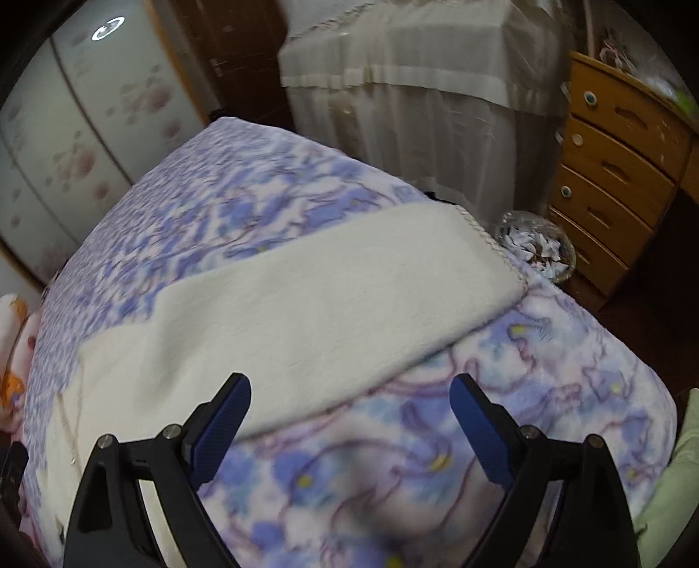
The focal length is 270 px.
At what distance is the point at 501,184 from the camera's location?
24.83 inches

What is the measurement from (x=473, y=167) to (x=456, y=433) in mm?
806

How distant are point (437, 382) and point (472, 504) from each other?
9.0cm

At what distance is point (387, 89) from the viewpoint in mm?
681

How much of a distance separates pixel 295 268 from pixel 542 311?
228 millimetres

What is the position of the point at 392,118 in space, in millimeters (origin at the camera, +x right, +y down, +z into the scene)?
(146, -636, 770)

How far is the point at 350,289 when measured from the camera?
226 mm

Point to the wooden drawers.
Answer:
[612,175]

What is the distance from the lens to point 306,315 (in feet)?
0.747

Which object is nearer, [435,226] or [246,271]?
[435,226]

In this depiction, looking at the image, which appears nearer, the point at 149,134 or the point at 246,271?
the point at 246,271

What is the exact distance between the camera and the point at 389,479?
0.479ft

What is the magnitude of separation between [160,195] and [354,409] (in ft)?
2.599

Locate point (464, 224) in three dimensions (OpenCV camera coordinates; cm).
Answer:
(10.9, -7.4, 23.5)

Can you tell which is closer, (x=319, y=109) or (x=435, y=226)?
(x=435, y=226)

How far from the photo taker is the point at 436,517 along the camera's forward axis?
122 millimetres

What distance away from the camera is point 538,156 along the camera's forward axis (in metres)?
0.589

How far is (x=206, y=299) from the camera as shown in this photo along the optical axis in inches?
9.72
